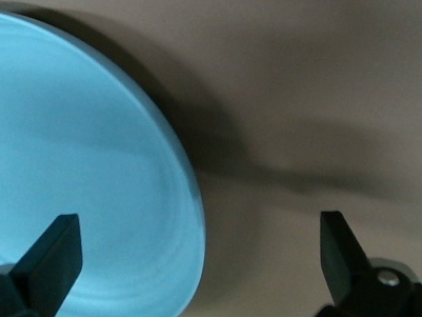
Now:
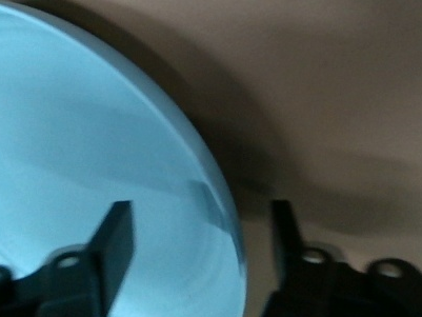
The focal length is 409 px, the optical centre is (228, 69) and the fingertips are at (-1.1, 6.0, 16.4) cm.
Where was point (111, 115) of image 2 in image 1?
[93, 108]
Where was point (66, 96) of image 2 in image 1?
[54, 93]
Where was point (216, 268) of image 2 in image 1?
[180, 241]
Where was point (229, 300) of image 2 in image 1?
[190, 266]
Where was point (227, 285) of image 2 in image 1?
[189, 254]
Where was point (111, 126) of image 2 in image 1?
[93, 118]
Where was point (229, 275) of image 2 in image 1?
[191, 244]
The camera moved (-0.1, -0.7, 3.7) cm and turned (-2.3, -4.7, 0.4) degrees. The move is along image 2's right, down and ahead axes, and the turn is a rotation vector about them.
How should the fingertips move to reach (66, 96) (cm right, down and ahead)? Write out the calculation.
Match in image 1: (54, 93)
Lens distortion: small
With the camera's turn undone = (54, 93) rotated by (2.3, 4.7, -0.4) degrees = (93, 77)
Parallax in x = 93 - 66 = 27 px
Pixels from centre = 93 - 228 = -135 px
Depth = (focal length * move right - pixels from centre * move ahead) / parallax = (409 * (-0.1) - (-135) * 3.7) / 27 = (-40.9 - (-499.5)) / 27 = 458.6 / 27 = 17.0 cm
Right of the camera = (x - centre x) * depth / focal length = (66 - 228) * 17.0 / 409 = -6.7 cm
Down from the camera = (y - centre y) * depth / focal length = (96 - 69) * 17.0 / 409 = 1.1 cm
From the fingertips = (right, down, depth) - fingertips = (-6.7, 1.1, 17.0) - (-1.1, 6.0, 16.4) = (-5.6, -4.9, 0.6) cm
Would closing now pinch that exact spot? no
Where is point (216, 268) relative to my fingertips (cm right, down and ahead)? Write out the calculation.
Match in image 1: (180, 241)
Lens distortion: small
With the camera's turn undone = (180, 241) rotated by (2.3, 4.7, -0.4) degrees = (215, 221)
Parallax in y = 221 - 268 = -47 px
Pixels from centre = 221 - 69 = 152 px
Depth = (focal length * move down - pixels from centre * move ahead) / parallax = (409 * (-0.7) - 152 * 3.7) / (-47) = (-286.3 - 562.4) / (-47) = -848.7 / (-47) = 18.1 cm
Right of the camera = (x - centre x) * depth / focal length = (216 - 228) * 18.1 / 409 = -0.5 cm
Down from the camera = (y - centre y) * depth / focal length = (268 - 69) * 18.1 / 409 = 8.8 cm
From the fingertips = (right, down, depth) - fingertips = (-0.5, 8.8, 18.1) - (-1.1, 6.0, 16.4) = (0.6, 2.8, 1.7) cm
Would closing now pinch that exact spot? no
